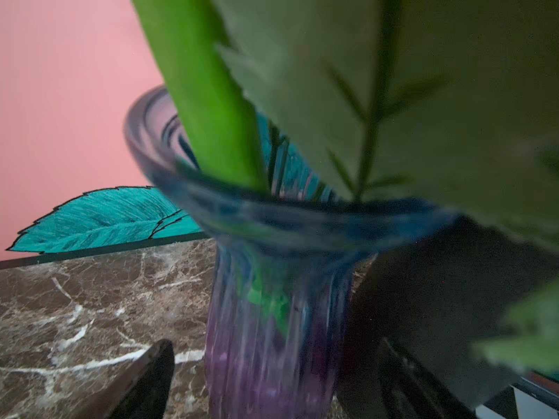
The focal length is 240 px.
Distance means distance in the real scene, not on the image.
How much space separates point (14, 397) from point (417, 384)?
11.77 inches

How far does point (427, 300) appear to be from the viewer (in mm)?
116

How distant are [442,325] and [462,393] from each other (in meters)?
0.05

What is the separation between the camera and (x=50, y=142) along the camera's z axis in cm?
25.0

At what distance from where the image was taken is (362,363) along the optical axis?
16.5cm

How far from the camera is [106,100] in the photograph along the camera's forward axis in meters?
0.25

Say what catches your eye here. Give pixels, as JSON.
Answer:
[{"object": "vase", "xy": [275, 326]}]

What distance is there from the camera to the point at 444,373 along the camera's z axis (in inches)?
4.92

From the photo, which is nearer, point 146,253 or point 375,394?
point 375,394

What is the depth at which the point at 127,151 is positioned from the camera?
0.28m

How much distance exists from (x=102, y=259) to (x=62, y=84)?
186 millimetres

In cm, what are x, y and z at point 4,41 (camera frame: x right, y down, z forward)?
(-24.0, -13.7, 20.0)

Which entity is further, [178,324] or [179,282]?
[179,282]

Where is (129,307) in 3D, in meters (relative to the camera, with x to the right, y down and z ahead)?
(-0.163, 0.099, 0.248)

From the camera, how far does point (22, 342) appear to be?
8.37 inches

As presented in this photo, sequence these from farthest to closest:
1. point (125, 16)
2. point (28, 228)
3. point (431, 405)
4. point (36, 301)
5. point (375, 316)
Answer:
1. point (28, 228)
2. point (36, 301)
3. point (125, 16)
4. point (375, 316)
5. point (431, 405)

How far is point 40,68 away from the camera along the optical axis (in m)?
0.22

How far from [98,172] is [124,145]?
0.05m
